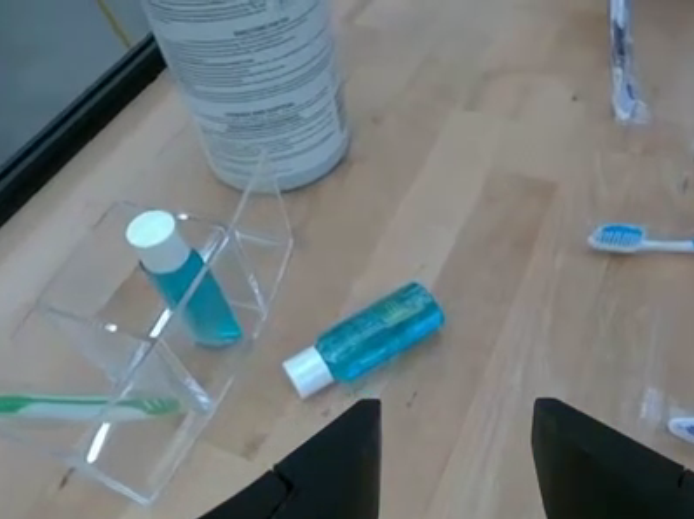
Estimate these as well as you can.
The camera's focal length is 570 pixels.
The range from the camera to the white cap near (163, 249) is 9.8 inches.
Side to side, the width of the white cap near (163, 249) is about 0.8 inches.
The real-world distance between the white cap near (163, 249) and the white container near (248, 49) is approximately 5.0 inches.
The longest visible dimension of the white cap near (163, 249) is 1.2 inches.
